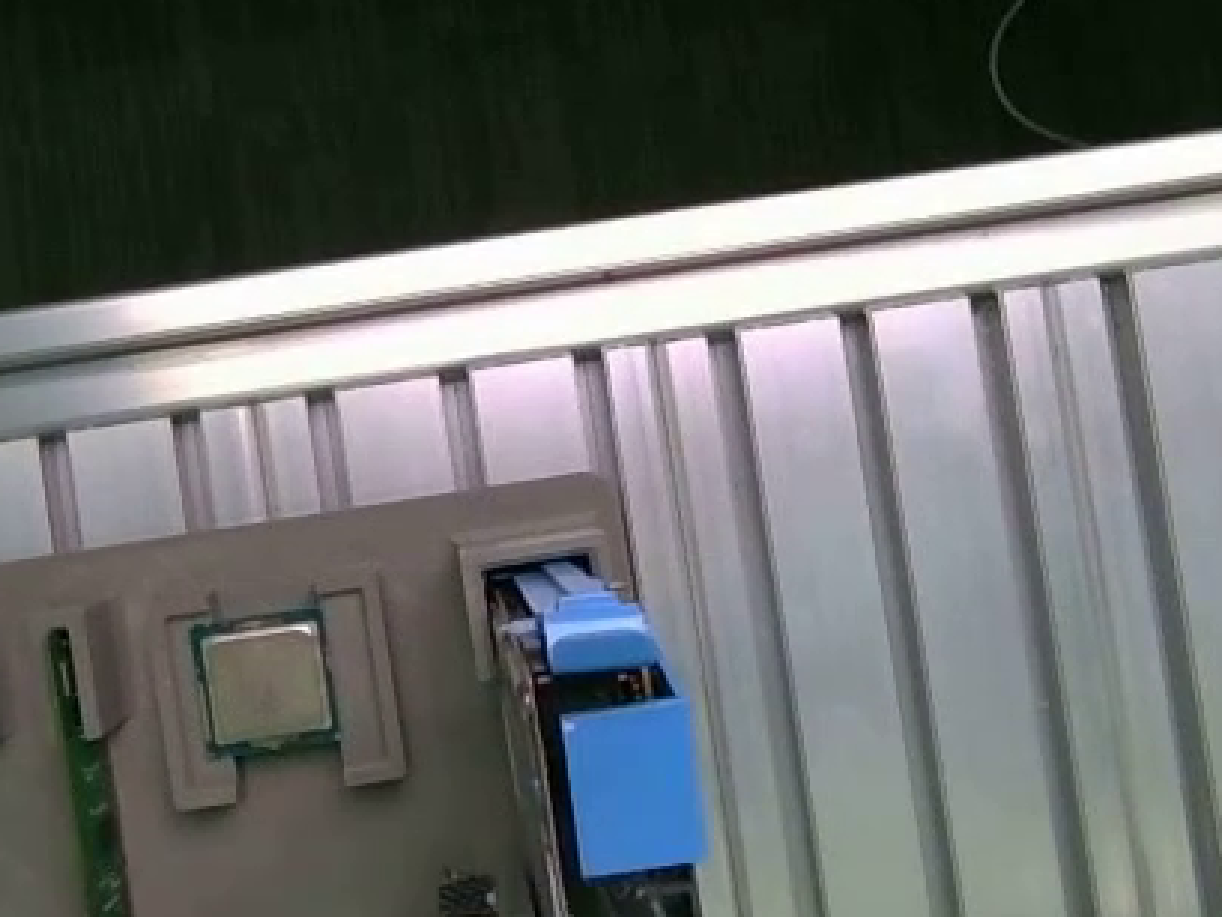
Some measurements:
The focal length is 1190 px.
### Determine the distance from the green memory stick at x=97, y=825 to the square processor chip at x=261, y=679. (Unit: inches) Leave out the unit.
2.3

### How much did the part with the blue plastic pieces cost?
I can't tell its price from the photo.

### how far away is the green memory stick at x=97, y=825 from the camera in this shot
(Unit: inches) Leave out the unit.
12.4

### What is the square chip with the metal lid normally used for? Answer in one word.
Computing

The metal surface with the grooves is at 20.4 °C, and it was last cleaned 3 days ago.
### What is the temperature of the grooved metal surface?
The grooved metal surface is at 20.4 °C.

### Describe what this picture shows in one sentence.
A grey-brown holder carrying a square processor chip, a green circuit board and a part with blue plastic pieces sits on a grooved silver metal surface, with a dark area behind it.

### Not the length, the width: how wide is the square processor chip at x=261, y=679? (Unit: inches) Leave out the unit.
1.4

